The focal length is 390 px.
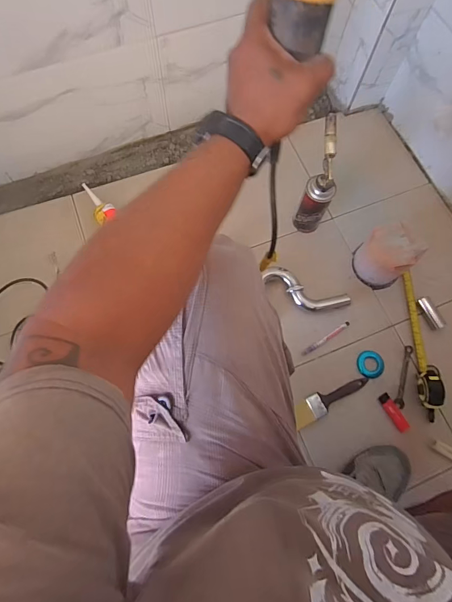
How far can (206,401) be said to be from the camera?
413 mm

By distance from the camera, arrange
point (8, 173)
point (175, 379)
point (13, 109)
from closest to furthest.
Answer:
point (175, 379)
point (13, 109)
point (8, 173)

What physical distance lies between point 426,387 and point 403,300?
0.203m

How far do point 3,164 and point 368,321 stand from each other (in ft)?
3.114

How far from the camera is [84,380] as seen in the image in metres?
0.238

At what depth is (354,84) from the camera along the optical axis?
101.6 centimetres

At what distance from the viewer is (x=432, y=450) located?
83.9cm

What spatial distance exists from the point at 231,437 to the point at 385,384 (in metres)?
0.568

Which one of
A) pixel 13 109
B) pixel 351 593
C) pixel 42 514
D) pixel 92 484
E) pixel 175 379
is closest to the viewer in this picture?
pixel 42 514

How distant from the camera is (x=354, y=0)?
85.4cm

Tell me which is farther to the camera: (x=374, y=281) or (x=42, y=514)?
(x=374, y=281)

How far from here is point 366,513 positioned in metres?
0.337

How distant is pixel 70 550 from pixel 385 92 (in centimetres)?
123.1

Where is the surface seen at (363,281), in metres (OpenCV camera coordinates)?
(0.337, -0.051, 0.947)

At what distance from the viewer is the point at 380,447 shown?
0.822 metres

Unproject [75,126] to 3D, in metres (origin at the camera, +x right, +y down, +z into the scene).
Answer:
(-0.364, -0.424, 0.909)

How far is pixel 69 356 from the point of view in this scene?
0.814ft

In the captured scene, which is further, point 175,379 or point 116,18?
point 116,18

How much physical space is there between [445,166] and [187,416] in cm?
94.6

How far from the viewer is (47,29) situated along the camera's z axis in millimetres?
680

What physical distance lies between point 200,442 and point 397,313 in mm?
677

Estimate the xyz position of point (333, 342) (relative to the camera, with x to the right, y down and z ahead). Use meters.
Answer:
(0.243, 0.091, 0.890)
